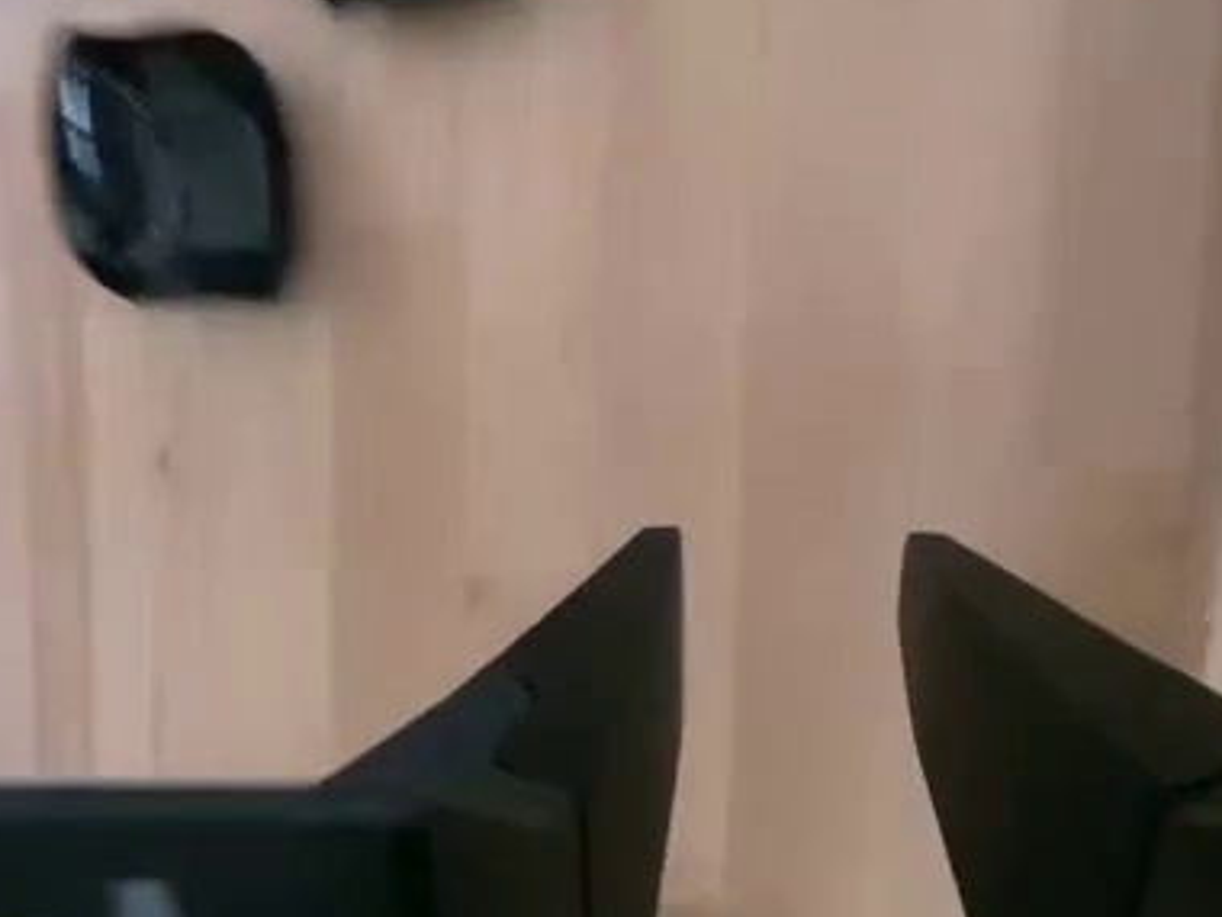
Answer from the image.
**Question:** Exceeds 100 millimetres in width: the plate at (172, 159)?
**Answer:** no

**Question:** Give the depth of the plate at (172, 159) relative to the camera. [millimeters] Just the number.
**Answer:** 331

